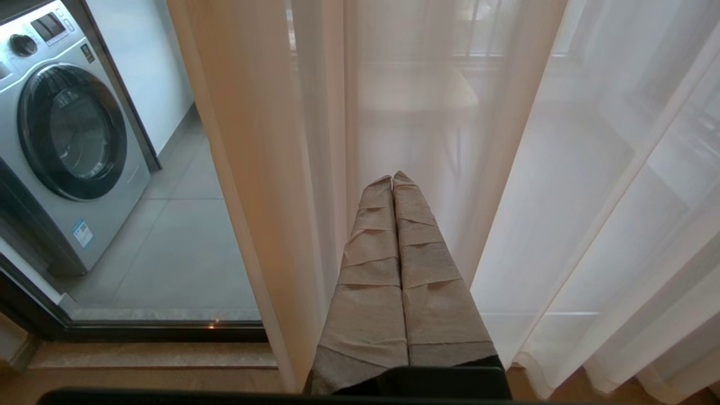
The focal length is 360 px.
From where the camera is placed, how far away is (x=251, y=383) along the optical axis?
107.0cm

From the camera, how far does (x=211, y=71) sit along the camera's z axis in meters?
0.404

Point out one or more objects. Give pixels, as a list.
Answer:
- sheer curtains (563,198)
